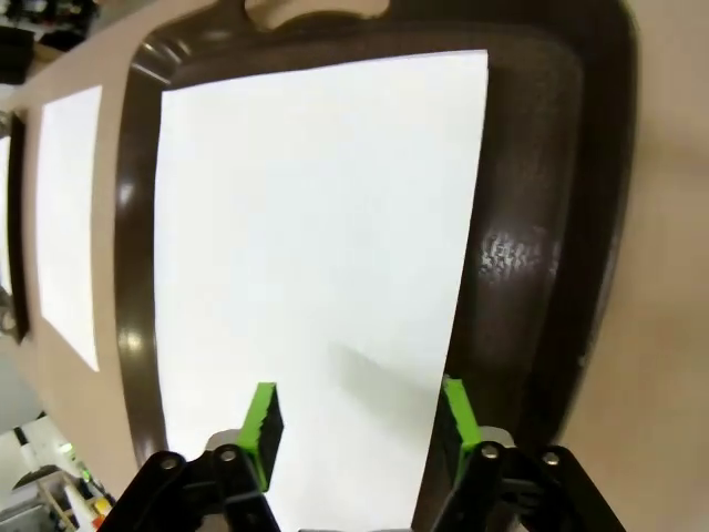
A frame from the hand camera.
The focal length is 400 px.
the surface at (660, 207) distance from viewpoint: 116mm
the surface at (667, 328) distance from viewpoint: 120mm
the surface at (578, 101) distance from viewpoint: 121mm
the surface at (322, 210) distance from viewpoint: 186mm
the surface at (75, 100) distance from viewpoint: 326mm
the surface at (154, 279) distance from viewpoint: 266mm
